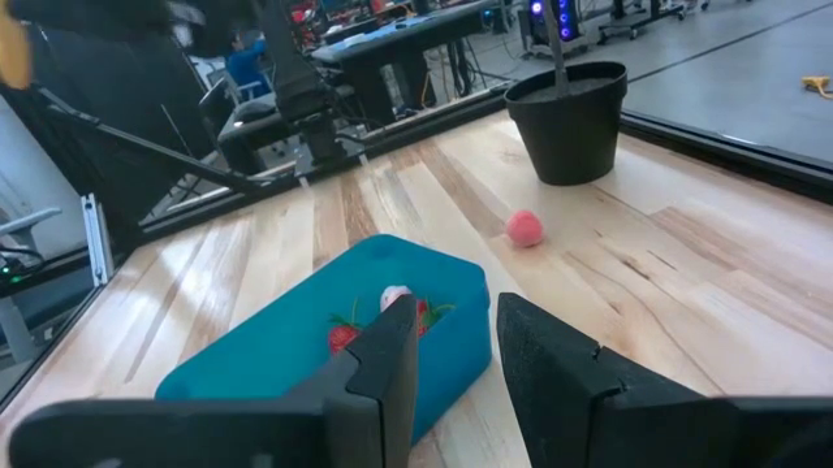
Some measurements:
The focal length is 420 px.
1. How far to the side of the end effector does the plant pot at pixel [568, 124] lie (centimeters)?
Probably 13.2 centimetres right.
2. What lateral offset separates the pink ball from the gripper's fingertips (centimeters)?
It's 8.4 centimetres right.
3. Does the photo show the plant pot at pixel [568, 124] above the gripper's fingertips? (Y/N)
Y.
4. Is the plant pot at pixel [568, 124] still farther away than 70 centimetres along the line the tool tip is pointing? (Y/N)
N.
